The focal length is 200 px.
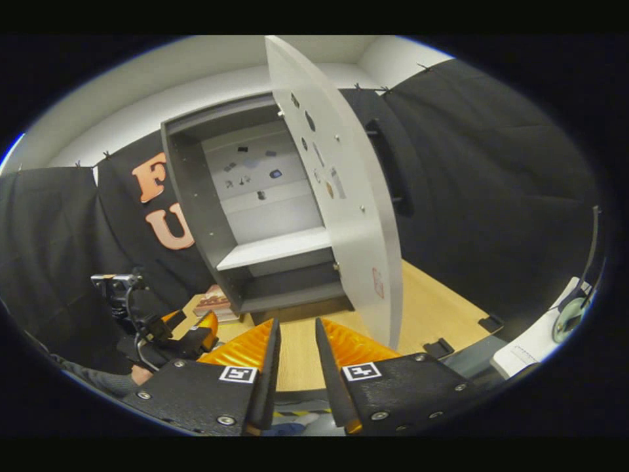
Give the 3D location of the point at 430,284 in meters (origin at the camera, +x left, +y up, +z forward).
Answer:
(-0.498, -0.216, 0.699)

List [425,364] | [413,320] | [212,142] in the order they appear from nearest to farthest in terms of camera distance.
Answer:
[425,364], [413,320], [212,142]

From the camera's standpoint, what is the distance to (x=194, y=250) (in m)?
1.03

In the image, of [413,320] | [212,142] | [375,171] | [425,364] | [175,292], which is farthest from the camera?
[175,292]

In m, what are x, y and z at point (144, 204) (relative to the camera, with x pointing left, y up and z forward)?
(0.953, 0.241, 0.790)

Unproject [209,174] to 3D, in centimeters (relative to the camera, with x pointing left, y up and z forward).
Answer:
(46.2, 33.3, 76.3)

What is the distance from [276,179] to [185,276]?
34.84 inches

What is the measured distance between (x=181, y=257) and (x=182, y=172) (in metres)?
0.74

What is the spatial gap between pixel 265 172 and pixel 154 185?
0.67 meters

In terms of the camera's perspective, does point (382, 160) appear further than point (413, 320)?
Yes

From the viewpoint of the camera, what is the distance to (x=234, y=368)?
6.3cm

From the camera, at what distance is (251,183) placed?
859 mm

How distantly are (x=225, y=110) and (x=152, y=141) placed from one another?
72.0 cm

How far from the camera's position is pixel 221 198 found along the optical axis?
84.5cm

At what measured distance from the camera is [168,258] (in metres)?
0.95

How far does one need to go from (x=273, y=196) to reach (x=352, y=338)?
86.7 centimetres

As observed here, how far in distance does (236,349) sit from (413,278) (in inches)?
33.97

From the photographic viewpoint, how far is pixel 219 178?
81.1cm

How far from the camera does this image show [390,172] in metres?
0.95

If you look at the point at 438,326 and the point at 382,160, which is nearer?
the point at 438,326

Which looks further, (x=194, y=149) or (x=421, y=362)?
(x=194, y=149)

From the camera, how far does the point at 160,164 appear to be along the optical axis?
78.6cm

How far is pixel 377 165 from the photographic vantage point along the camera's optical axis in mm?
164
